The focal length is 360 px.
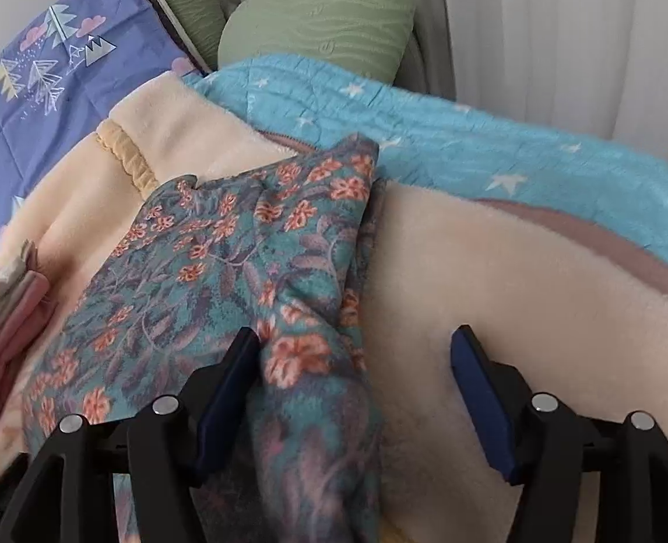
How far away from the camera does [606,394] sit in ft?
0.232

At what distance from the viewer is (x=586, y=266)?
96mm

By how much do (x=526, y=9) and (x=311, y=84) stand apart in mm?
356

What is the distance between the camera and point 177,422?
68 millimetres

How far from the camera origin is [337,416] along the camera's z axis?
0.070 meters

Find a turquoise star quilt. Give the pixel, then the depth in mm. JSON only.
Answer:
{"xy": [540, 178], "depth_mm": 194}

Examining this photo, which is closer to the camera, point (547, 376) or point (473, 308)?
point (547, 376)

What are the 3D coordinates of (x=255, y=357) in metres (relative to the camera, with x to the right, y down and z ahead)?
(-0.022, 0.024, 0.096)

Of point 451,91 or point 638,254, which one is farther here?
point 451,91

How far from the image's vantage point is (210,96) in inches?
17.55

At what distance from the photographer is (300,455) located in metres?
0.066

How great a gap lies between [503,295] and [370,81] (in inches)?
14.28

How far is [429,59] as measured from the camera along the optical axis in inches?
21.79

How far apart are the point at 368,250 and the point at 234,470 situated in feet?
0.306

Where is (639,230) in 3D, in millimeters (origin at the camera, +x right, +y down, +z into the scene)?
(168, -18, 141)

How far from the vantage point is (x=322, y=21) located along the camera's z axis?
0.417 meters

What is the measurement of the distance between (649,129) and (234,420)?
556mm

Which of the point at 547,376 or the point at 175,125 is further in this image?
the point at 175,125
